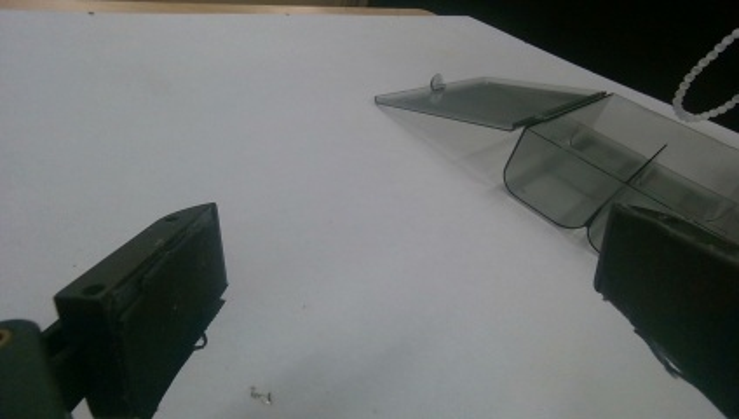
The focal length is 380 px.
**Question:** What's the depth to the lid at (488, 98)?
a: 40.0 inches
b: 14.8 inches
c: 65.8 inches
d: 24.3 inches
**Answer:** b: 14.8 inches

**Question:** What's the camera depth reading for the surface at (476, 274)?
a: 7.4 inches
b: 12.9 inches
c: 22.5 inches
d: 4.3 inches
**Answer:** a: 7.4 inches

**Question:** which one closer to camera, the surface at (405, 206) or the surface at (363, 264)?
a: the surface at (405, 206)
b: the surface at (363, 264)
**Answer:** b: the surface at (363, 264)

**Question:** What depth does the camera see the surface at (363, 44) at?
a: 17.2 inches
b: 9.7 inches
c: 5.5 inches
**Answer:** a: 17.2 inches

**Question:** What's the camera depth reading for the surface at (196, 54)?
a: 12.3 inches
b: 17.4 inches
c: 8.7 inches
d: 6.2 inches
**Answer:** a: 12.3 inches

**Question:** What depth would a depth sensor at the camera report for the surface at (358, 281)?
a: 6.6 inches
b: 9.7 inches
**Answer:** a: 6.6 inches

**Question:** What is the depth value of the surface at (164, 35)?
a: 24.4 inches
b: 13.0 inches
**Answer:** b: 13.0 inches

